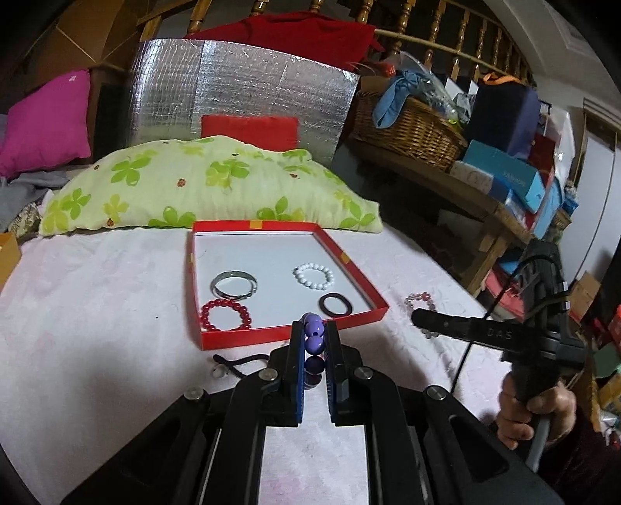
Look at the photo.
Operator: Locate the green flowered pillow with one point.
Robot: (202, 187)
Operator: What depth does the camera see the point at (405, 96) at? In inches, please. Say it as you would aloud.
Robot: twenty-three inches
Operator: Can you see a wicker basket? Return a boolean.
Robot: true
